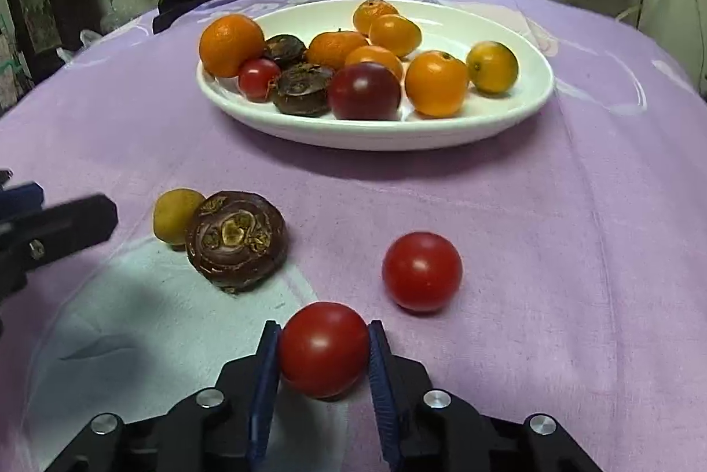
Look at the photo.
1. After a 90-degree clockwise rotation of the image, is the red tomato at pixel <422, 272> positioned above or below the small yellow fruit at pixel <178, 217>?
below
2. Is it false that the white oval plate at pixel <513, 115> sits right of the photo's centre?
no
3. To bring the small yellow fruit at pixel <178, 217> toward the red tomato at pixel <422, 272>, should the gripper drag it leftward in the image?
no
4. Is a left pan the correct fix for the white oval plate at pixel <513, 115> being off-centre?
no
